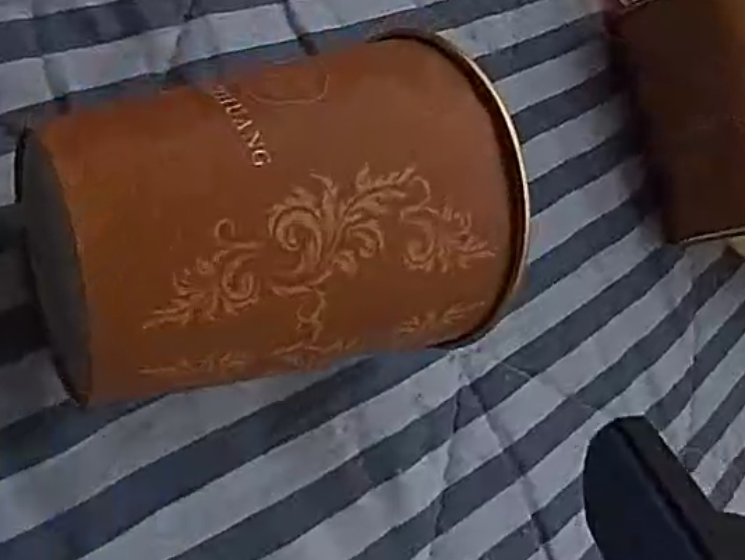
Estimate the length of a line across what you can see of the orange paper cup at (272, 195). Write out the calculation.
Physical size ≈ 5.6 cm
Opposite edges: (247, 71), (308, 369)
Size in the image = √((308 − 247)² + (369 − 71)²) = 304 px
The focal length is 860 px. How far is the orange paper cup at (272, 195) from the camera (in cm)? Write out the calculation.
Distance = focal length × physical size ÷ size in the image = 860 × 5.6 ÷ 304 = 15.8 cm
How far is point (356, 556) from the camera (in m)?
0.195
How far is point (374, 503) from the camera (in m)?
0.203
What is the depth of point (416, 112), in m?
0.158
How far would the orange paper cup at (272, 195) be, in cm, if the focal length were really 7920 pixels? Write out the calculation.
Distance = focal length × physical size ÷ size in the image = 7920 × 5.6 ÷ 304 = 145.9 cm
